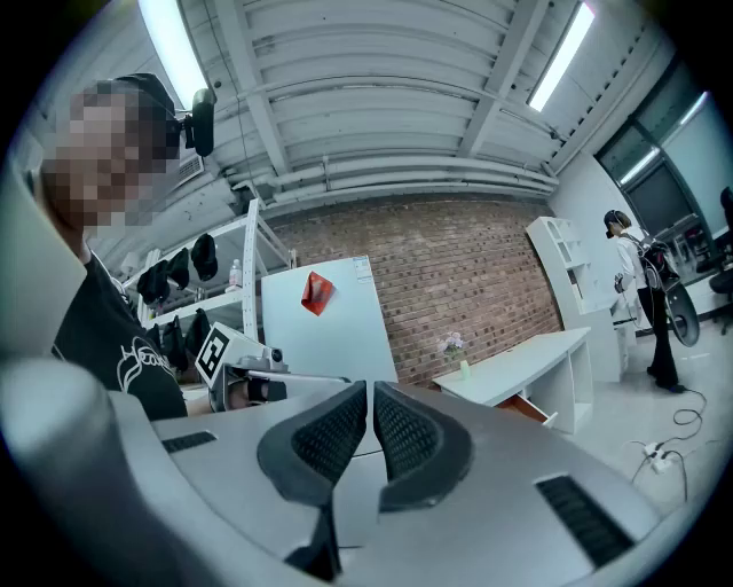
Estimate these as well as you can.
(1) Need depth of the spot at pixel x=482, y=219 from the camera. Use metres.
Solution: The depth of the spot at pixel x=482, y=219 is 1.74 m.
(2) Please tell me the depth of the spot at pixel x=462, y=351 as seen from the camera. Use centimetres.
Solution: Seen from the camera, the spot at pixel x=462, y=351 lies at a depth of 139 cm.
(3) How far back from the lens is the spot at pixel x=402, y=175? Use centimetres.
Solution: The depth of the spot at pixel x=402, y=175 is 158 cm.
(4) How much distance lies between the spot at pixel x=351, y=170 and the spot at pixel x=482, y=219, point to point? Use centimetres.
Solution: As the crow flies, the spot at pixel x=351, y=170 to the spot at pixel x=482, y=219 is 158 cm.
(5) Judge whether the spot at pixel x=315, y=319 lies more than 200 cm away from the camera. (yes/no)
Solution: No
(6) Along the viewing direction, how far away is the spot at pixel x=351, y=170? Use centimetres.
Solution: Along the camera's viewing axis, the spot at pixel x=351, y=170 is 145 cm out.
